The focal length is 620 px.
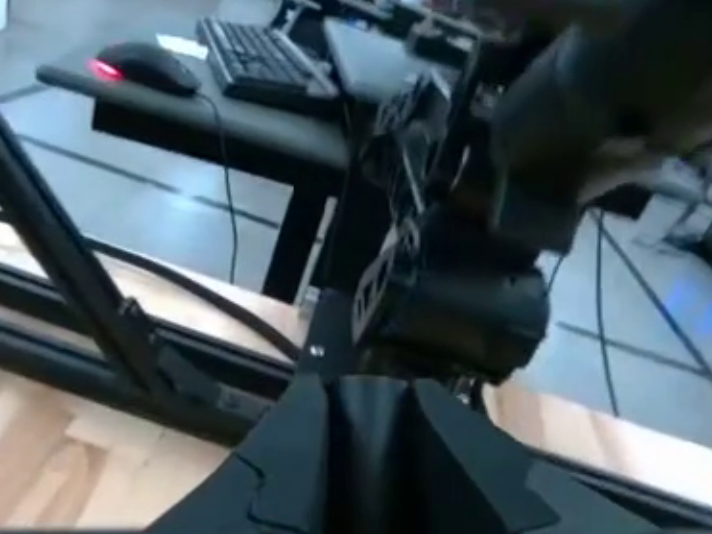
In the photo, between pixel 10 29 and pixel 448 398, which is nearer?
pixel 448 398

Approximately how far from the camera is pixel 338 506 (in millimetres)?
89

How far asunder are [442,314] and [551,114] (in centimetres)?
11.2

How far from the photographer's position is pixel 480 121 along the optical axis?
0.291 metres

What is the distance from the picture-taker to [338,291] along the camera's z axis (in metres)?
0.516

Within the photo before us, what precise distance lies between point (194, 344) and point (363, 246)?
294 mm

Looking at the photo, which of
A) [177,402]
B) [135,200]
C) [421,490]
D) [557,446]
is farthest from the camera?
[135,200]

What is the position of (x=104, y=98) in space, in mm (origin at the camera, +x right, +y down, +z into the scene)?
(-291, -194, 706)

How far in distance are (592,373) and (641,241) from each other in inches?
91.81

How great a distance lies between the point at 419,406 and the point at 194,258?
2.230m

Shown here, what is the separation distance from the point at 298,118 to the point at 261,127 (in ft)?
0.272

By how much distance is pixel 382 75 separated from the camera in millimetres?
884

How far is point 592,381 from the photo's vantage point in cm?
244.7

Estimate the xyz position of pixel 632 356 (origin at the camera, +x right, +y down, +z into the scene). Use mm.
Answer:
(1200, 393, 2779)

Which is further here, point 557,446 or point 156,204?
point 156,204

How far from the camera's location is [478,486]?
67 mm

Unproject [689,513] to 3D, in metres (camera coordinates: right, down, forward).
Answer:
(0.217, 0.162, 0.412)

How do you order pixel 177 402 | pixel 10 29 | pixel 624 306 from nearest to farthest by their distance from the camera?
pixel 177 402 < pixel 624 306 < pixel 10 29

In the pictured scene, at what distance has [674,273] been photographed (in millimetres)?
4061

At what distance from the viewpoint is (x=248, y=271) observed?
2.278 metres

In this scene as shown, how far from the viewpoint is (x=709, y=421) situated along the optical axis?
2.461 meters

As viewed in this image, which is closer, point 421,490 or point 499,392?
point 421,490
